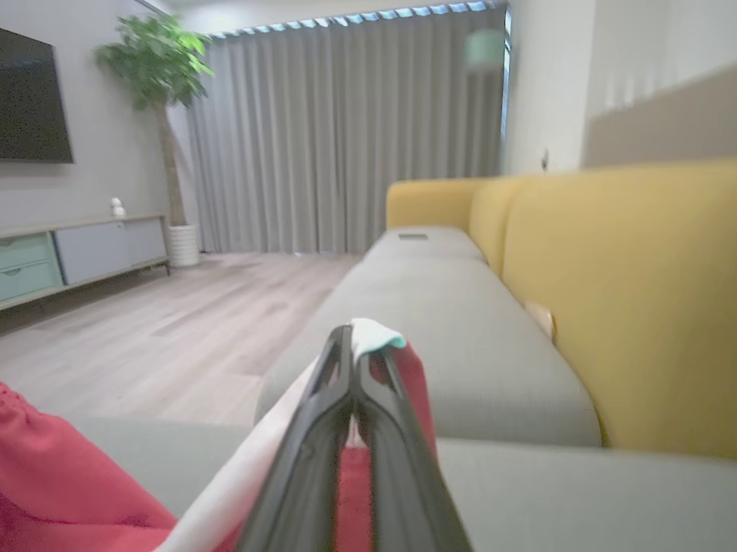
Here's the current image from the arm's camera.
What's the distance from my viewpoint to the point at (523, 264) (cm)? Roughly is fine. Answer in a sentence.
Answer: Along the camera's viewing axis, the point at (523, 264) is 123 centimetres out.
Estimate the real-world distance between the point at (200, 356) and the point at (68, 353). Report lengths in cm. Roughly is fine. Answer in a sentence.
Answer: The distance separating the point at (200, 356) and the point at (68, 353) is roughly 63 centimetres.
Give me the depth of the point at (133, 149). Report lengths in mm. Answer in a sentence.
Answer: Looking through the camera, the point at (133, 149) is about 3125 millimetres away.
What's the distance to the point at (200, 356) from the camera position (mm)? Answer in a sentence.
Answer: The distance from the camera to the point at (200, 356) is 1507 millimetres.
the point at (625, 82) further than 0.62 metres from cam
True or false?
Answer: true
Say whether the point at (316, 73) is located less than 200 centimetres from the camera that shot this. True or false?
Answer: false
